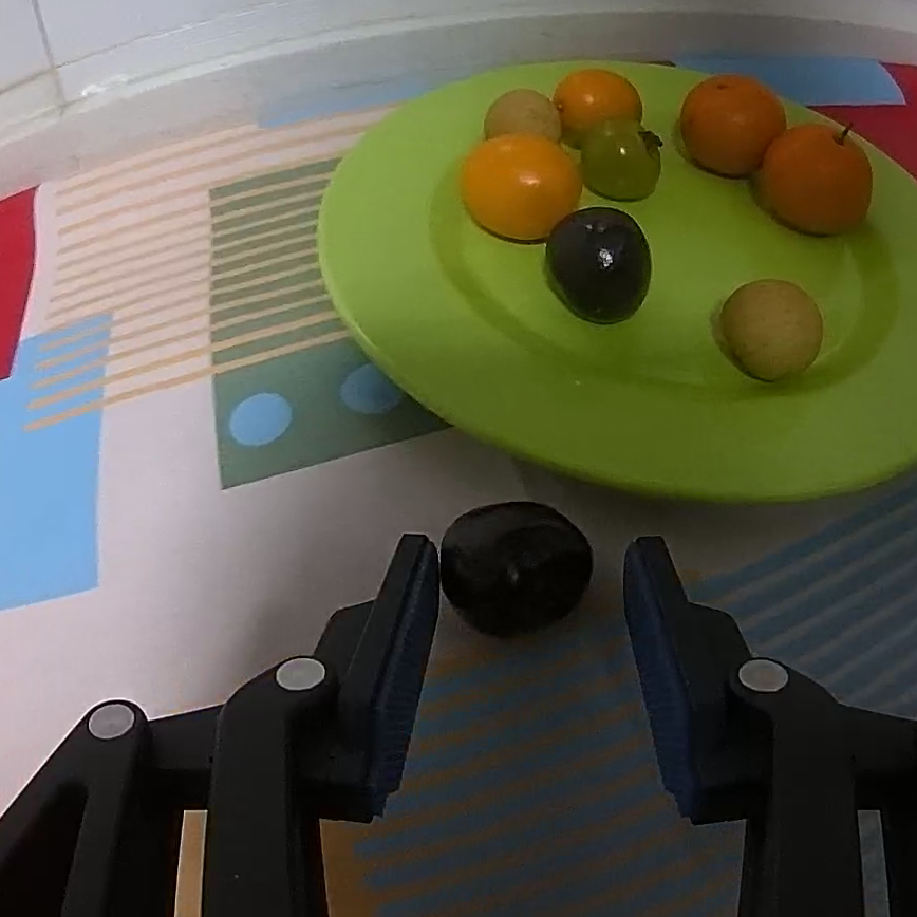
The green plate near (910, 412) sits 145 mm from the camera.
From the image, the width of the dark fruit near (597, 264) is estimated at 28 mm.
